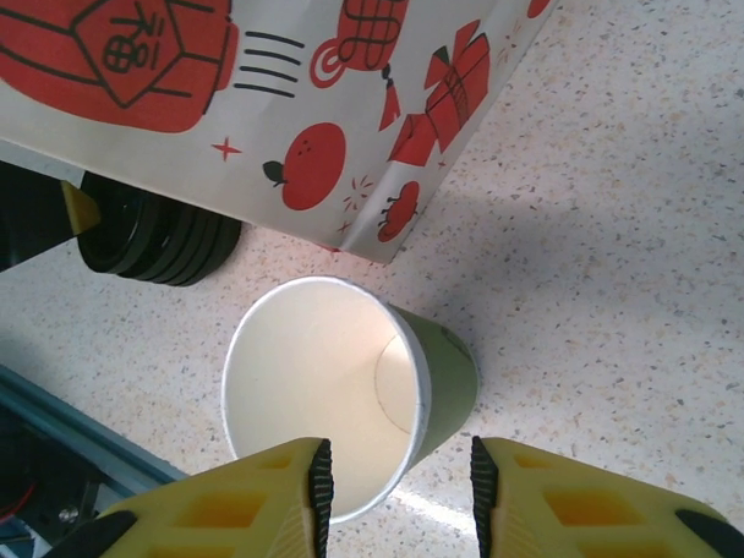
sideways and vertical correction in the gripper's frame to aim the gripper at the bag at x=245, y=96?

left by 4.8 centimetres / up by 5.9 centimetres

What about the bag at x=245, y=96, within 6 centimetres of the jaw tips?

no

